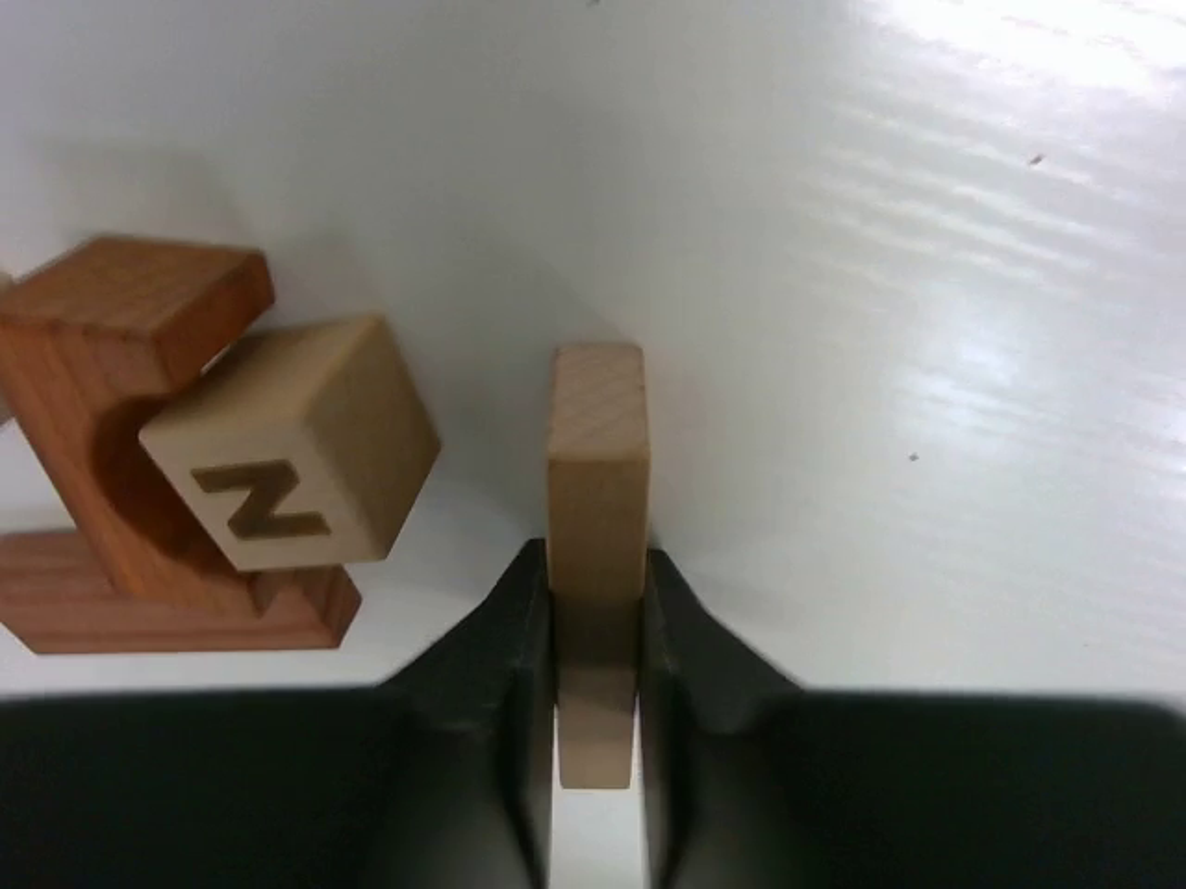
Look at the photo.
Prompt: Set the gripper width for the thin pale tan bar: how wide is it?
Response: Approximately 1.5 centimeters.

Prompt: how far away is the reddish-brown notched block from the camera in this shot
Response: Approximately 10.0 centimeters.

